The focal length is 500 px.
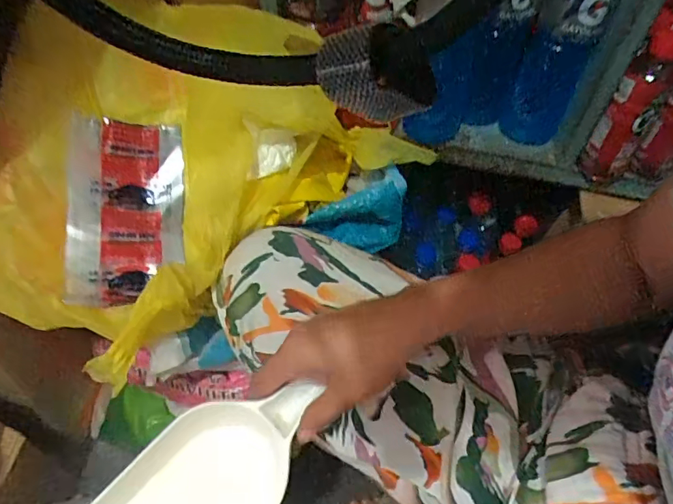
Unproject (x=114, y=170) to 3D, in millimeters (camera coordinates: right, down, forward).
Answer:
(-211, -77, 476)

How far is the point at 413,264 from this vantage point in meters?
0.594

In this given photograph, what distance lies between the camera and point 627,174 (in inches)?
20.77

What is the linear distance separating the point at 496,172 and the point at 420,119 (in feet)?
0.341

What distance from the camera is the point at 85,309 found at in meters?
0.416

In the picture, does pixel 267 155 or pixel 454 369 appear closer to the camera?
pixel 454 369

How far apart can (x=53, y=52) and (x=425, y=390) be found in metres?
0.456

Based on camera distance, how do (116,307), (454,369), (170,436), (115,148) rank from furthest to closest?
(115,148)
(116,307)
(454,369)
(170,436)

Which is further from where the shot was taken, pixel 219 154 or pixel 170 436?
pixel 219 154

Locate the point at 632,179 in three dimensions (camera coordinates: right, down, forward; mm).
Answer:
(315, -77, 533)

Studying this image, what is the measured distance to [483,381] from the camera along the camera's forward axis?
38.9cm

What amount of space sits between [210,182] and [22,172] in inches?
6.08

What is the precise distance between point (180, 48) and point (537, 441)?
0.509 m

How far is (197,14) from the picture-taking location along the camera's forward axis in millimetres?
494

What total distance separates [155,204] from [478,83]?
1.174 ft

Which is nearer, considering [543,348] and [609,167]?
[543,348]

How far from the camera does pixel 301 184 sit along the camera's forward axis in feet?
1.701

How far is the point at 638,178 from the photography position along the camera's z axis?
1.747 ft

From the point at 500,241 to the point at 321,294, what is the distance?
0.285 metres

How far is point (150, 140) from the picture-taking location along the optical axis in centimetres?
49.3

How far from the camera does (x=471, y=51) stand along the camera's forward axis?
0.505 meters

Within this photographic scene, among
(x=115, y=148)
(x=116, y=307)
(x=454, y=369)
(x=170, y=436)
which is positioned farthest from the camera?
(x=115, y=148)

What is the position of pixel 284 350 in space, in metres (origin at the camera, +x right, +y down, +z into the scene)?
(-0.034, 0.063, 0.322)
